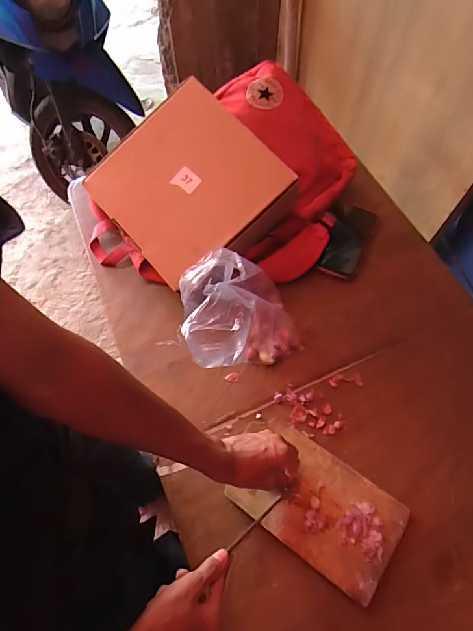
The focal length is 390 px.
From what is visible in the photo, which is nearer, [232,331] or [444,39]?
[232,331]

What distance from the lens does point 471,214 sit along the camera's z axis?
101.7 centimetres

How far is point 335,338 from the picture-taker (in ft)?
2.191

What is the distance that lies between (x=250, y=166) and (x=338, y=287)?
0.264 m

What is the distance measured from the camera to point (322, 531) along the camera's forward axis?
1.729ft

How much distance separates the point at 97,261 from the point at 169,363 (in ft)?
0.828

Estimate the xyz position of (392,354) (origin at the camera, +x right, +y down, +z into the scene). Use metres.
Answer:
(0.261, 0.065, 0.653)

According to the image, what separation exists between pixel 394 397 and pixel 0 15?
5.120ft

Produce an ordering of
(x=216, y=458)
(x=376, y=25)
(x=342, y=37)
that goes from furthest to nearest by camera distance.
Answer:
(x=342, y=37) → (x=376, y=25) → (x=216, y=458)

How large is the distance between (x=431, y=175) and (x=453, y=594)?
928 millimetres

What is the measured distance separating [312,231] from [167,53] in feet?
4.320

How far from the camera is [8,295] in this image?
260mm

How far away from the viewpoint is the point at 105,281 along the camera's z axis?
741mm

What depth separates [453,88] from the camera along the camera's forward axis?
846 mm

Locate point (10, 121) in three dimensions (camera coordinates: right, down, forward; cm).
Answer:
(-113.8, -97.5, 196.5)

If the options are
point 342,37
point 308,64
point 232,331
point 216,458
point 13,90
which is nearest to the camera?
point 216,458

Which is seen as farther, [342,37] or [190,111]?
[342,37]

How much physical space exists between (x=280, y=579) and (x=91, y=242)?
651mm

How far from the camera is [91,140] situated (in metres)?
1.517

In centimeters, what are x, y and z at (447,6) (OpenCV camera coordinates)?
(43.1, -62.8, 79.6)

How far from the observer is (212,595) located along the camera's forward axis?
0.428 metres

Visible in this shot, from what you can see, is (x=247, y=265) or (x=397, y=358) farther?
(x=397, y=358)

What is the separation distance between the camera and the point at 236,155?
62.1cm
